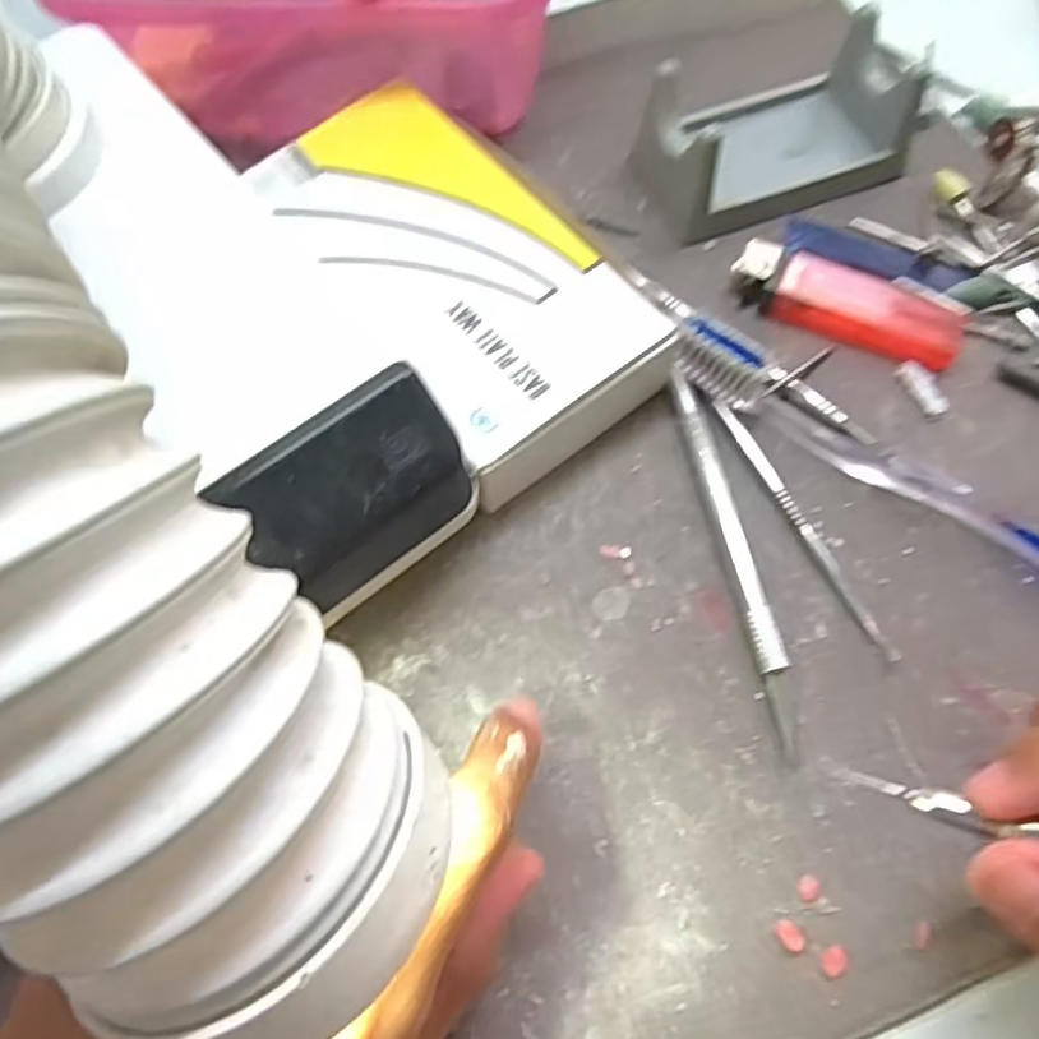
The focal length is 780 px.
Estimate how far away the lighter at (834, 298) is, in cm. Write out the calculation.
Edges: (732, 265), (962, 347)
Actual size across the line of sight ≈ 8.6 cm
Apparent size = √((962 − 732)² + (347 − 265)²) = 244 px
Depth = focal length × actual size ÷ apparent size = 780 × 8.6 ÷ 244 = 27.5 cm
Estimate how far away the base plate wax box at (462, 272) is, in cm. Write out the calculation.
Edges: (340, 111), (595, 439)
Actual size across the line of sight ≈ 14.4 cm
Apparent size = √((595 − 340)² + (439 − 111)²) = 415 px
Depth = focal length × actual size ÷ apparent size = 780 × 14.4 ÷ 415 = 27.1 cm
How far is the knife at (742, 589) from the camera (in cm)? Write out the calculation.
Edges: (675, 368), (796, 752)
Actual size across the line of sight ≈ 12.5 cm
Apparent size = √((796 − 675)² + (752 − 368)²) = 403 px
Depth = focal length × actual size ÷ apparent size = 780 × 12.5 ÷ 403 = 24.2 cm
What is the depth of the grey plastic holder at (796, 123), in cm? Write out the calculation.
Edges: (632, 167), (927, 74)
Actual size across the line of sight ≈ 11.7 cm
Apparent size = √((927 − 632)² + (167 − 74)²) = 309 px
Depth = focal length × actual size ÷ apparent size = 780 × 11.7 ÷ 309 = 29.5 cm
